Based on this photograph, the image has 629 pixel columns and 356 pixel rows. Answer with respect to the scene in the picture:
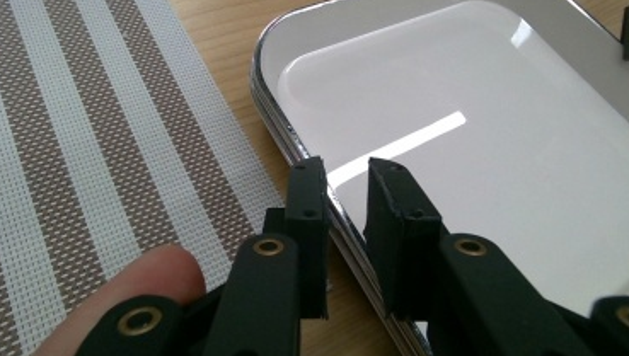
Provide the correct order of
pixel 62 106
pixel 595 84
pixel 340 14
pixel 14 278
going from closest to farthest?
pixel 14 278 < pixel 62 106 < pixel 340 14 < pixel 595 84

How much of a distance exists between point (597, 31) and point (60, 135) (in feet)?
0.744

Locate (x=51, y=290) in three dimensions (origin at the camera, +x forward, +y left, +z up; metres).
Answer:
(0.103, 0.073, -0.031)

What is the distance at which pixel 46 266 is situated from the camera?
106 millimetres

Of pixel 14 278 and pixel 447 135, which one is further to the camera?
pixel 447 135

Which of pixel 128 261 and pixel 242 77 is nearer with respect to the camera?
pixel 128 261

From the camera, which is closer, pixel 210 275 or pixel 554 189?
pixel 210 275

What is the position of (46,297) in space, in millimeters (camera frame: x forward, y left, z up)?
(102, 74, -33)

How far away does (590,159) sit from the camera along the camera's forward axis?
0.164 m

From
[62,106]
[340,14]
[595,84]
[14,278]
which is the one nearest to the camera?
[14,278]

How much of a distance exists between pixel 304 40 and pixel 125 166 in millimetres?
85

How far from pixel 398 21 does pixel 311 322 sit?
0.142 meters

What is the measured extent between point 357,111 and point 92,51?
0.355 ft

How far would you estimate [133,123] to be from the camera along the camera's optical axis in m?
0.134

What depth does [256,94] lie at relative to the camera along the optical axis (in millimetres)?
118

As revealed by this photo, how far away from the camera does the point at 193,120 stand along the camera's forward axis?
5.52 inches

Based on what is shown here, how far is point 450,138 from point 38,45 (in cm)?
16.9

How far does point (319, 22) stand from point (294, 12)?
19mm

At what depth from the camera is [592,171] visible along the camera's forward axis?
16.2cm

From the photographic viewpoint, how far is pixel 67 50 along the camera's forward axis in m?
0.142

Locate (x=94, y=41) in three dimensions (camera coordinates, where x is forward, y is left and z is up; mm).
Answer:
(147, 89, 55)

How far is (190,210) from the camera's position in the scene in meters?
0.123

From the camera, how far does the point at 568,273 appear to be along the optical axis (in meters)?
0.133
